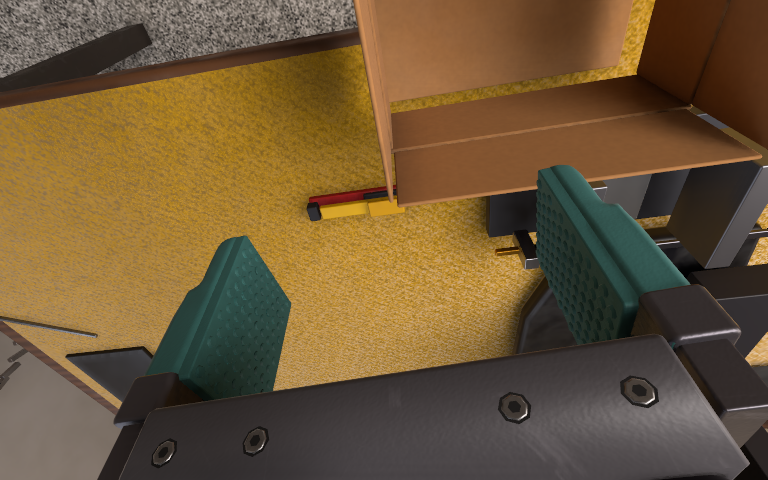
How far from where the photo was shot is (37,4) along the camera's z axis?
3.156ft

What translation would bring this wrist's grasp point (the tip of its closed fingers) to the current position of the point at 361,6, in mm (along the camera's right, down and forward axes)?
(-16, -120, 58)

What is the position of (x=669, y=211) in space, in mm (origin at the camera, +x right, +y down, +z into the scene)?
(370, -37, 486)

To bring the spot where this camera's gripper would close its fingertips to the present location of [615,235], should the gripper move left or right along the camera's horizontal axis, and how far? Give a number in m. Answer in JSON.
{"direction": "right", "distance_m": 0.048}

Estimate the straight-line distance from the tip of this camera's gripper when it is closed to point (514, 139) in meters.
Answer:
0.212

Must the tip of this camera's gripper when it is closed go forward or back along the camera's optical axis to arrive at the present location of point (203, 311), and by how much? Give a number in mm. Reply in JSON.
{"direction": "back", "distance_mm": 29}

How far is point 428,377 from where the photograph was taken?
0.211ft

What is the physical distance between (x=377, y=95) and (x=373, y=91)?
2.1 cm

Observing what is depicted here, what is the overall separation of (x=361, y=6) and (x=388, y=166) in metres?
0.092

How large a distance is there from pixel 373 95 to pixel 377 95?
0.020m

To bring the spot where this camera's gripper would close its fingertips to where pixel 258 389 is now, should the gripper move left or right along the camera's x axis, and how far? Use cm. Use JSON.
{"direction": "left", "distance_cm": 4.2}

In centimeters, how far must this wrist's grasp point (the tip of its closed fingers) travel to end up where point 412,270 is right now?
45.5

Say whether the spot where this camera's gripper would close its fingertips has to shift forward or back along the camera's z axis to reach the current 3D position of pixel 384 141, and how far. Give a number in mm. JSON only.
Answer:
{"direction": "forward", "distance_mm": 107}

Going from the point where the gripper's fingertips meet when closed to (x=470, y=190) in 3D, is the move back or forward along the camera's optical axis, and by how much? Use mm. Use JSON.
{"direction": "forward", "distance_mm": 125}

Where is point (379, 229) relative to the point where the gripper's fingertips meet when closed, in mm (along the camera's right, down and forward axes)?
(-11, -17, 398)

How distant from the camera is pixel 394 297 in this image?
62.3 cm

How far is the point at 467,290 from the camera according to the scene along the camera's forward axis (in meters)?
0.614

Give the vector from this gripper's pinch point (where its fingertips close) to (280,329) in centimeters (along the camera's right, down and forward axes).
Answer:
(-4.2, 3.0, 0.4)

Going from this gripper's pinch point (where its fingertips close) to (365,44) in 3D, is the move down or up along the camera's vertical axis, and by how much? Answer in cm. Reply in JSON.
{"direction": "up", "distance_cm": 10.2}

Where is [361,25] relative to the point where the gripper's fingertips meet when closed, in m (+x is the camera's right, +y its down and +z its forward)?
(-0.016, -0.108, 0.055)
